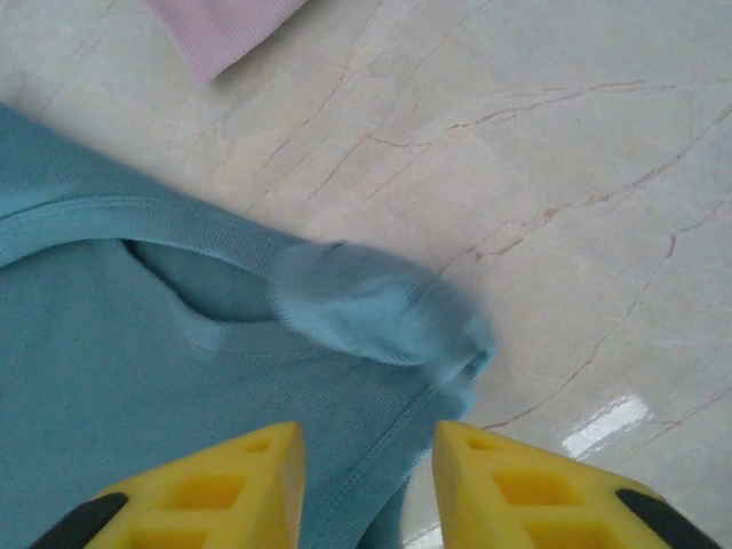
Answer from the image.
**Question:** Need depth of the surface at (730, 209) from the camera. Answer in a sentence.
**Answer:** The camera is 170mm from the surface at (730, 209).

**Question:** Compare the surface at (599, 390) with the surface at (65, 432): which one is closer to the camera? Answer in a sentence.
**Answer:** The surface at (599, 390) is closer.

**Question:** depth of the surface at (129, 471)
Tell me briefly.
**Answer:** Estimated at 213mm.

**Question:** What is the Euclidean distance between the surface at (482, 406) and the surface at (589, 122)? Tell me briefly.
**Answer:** About 124mm apart.

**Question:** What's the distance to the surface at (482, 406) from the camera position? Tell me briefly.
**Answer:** 188mm.

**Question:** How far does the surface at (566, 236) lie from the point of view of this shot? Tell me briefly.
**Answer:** Looks like 182mm.

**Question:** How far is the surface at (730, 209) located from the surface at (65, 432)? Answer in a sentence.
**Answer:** I'd say 304mm.

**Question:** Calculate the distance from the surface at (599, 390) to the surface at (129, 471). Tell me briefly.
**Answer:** Around 215mm, point to point.

